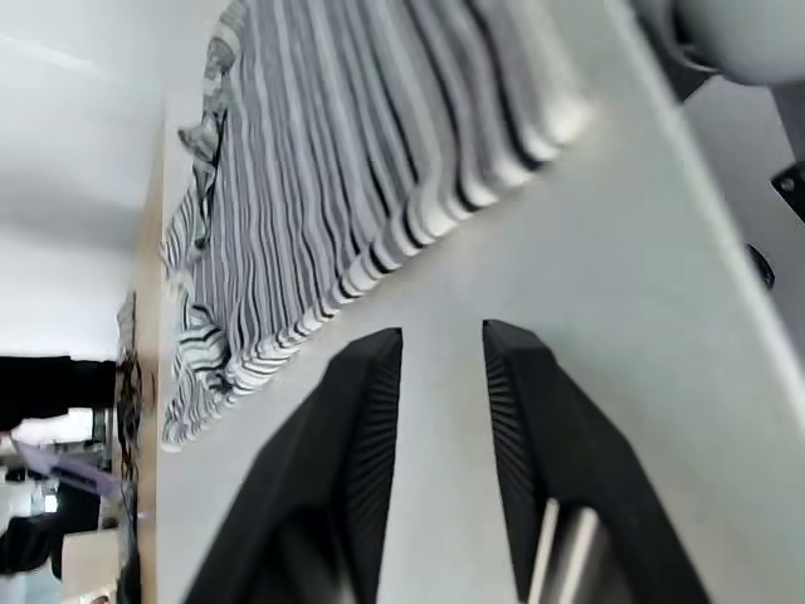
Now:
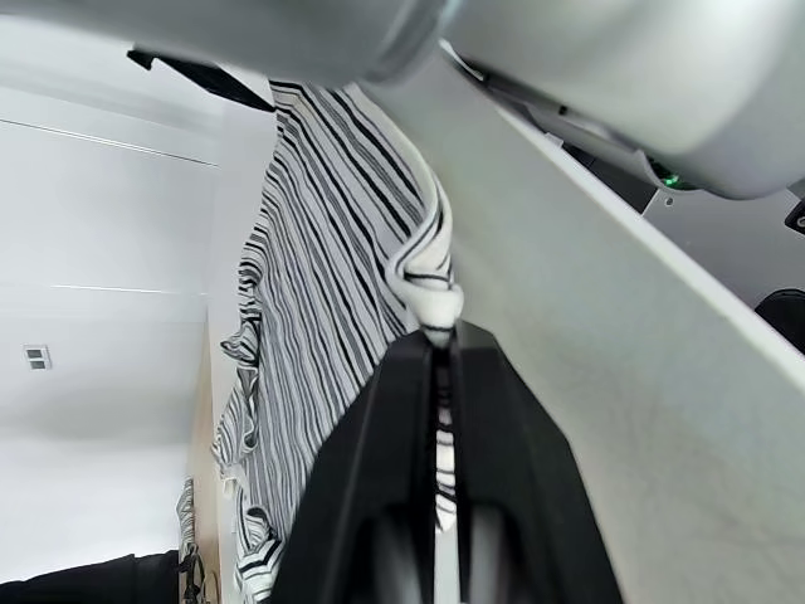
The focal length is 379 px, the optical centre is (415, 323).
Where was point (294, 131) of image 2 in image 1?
out of view
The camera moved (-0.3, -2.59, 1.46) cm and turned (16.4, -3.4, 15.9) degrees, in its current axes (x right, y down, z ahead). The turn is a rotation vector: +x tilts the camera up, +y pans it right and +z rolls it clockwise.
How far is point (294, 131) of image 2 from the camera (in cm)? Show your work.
In image 1: out of view, so can't triangulate
Estimated depth ≈ 21.2 cm
